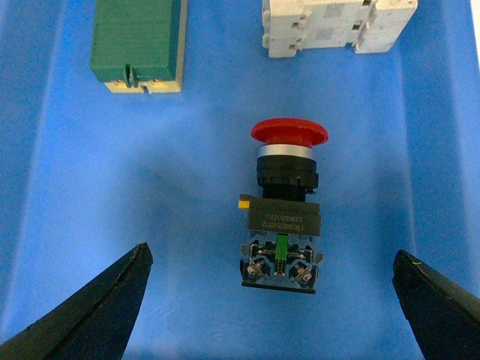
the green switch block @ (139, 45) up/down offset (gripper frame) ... Up by 2.1 in.
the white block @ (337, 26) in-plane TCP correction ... Right by 1.7 in and up by 2.5 in.
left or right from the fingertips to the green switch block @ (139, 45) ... Left.
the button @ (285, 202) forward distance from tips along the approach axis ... 1.3 in.
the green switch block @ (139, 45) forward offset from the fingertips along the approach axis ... 3.7 in.
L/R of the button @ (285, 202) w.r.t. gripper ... Right.
